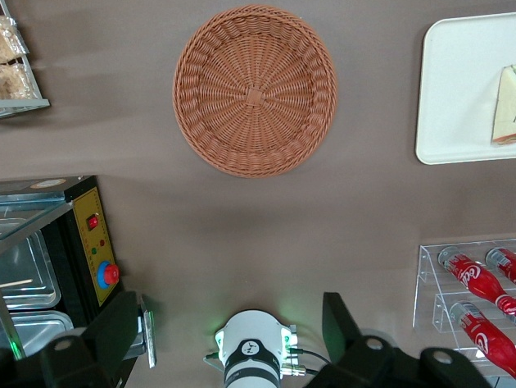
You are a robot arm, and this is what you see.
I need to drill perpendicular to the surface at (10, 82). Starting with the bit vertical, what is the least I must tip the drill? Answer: 12°
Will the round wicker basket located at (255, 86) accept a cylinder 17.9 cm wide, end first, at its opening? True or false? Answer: true
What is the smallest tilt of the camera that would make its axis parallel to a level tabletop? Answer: 72°
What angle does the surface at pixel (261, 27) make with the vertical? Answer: 32°
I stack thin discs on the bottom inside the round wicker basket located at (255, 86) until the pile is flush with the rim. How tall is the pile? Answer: 4.8 cm
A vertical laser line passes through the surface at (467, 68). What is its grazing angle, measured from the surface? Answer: 90°
